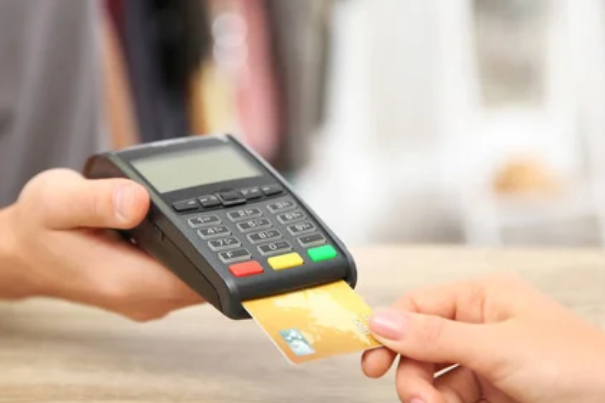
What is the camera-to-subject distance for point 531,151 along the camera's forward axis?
2.97m

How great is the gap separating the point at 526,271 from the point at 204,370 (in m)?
0.31

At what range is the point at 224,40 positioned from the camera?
2.47 meters

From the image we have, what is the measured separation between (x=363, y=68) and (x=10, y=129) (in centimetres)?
207

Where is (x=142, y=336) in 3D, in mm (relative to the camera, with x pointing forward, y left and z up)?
(754, 114, -96)

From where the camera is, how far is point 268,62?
2.49 m

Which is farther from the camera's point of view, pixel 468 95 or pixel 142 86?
pixel 468 95

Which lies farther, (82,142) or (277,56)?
(277,56)

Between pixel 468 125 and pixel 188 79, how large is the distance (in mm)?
932

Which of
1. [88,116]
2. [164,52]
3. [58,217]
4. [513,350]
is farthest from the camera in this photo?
[164,52]

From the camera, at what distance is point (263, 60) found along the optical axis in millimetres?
2496

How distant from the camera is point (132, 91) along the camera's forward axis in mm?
2322

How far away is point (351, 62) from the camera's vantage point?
3.06m

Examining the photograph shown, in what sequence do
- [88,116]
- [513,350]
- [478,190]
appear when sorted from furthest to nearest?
1. [478,190]
2. [88,116]
3. [513,350]

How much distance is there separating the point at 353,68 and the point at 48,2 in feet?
6.43

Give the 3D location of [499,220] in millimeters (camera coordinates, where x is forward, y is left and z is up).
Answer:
(2924, -539, -51)

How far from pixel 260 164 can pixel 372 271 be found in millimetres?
207

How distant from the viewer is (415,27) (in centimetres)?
323

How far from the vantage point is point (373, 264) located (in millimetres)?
888

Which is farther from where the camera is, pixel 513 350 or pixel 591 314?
pixel 591 314

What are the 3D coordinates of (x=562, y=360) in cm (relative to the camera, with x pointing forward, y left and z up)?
(53, -13, -8)

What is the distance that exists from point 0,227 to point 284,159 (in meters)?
1.83

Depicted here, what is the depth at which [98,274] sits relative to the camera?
2.22 feet
